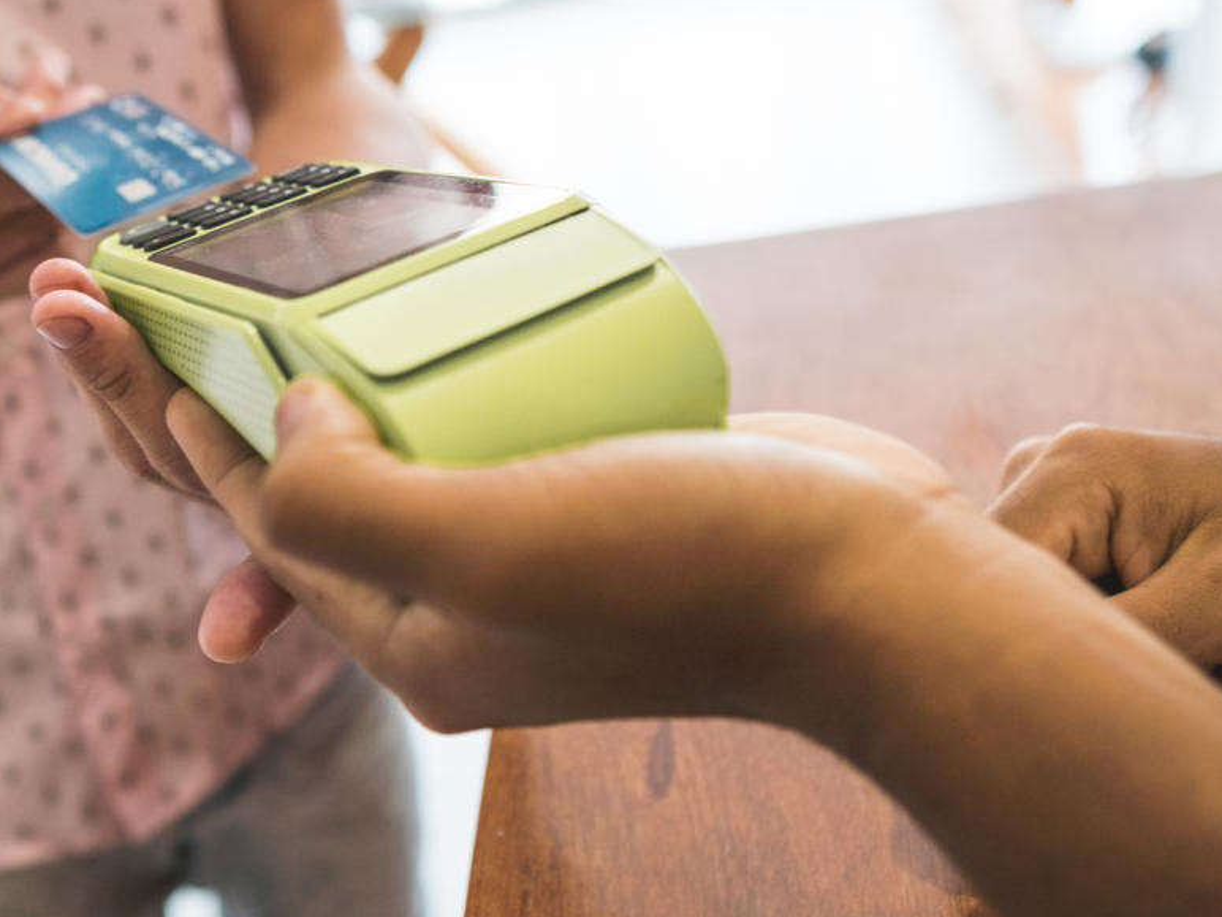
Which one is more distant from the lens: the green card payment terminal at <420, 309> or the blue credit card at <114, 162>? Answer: The blue credit card lies farther out.
